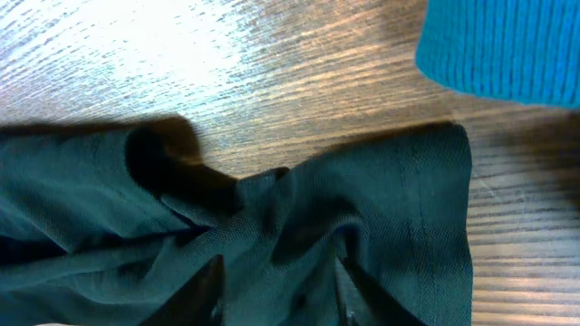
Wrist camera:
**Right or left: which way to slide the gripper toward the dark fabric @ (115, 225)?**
Left.

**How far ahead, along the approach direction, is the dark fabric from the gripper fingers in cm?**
Approx. 4.2 cm.

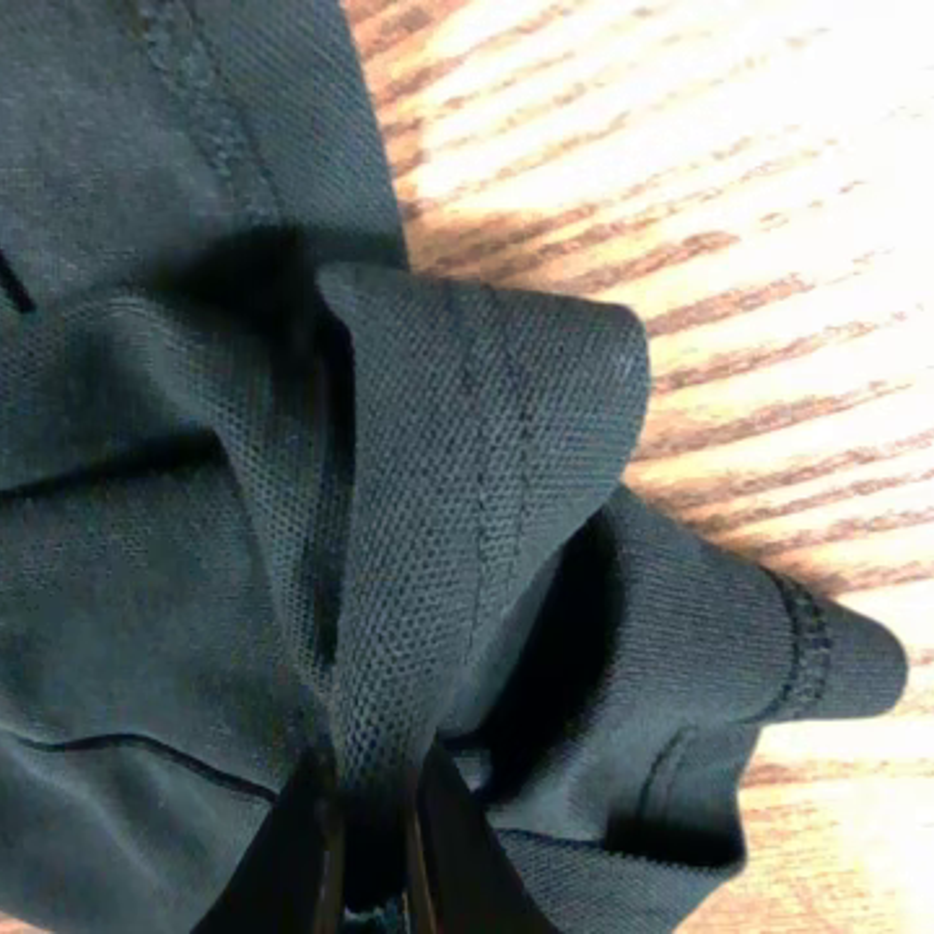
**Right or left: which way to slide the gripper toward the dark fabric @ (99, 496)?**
Left.

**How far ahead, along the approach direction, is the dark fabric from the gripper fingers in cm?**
Approx. 3.0 cm.

